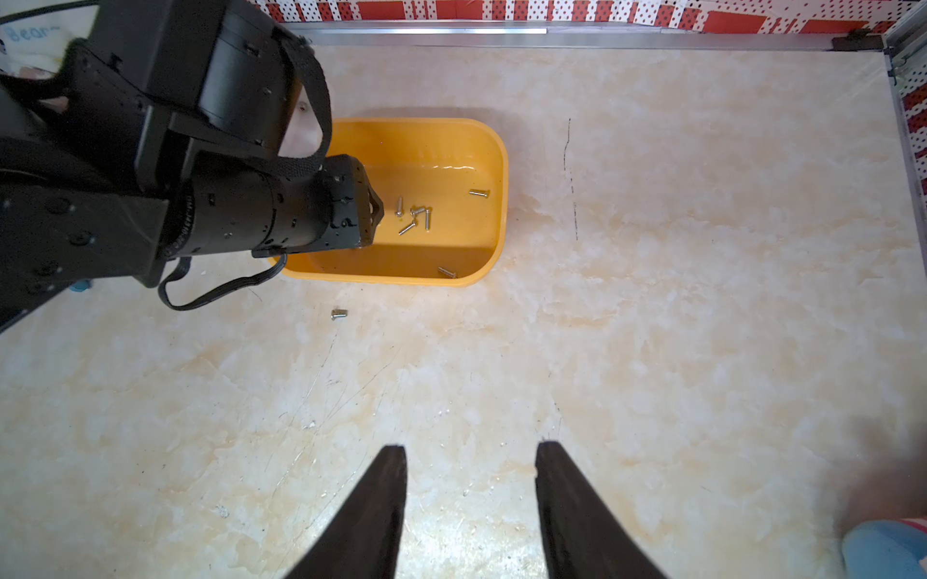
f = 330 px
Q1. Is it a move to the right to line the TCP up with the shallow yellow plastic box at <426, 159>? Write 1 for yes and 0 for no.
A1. 0

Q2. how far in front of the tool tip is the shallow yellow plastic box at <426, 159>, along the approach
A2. 34.5 centimeters

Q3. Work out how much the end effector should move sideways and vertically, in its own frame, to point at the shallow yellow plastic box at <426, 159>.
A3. left by 4.9 centimeters; up by 4.0 centimeters

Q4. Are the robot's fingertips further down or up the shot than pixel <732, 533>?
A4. up

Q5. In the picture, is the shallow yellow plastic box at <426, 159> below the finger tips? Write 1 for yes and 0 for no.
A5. 0

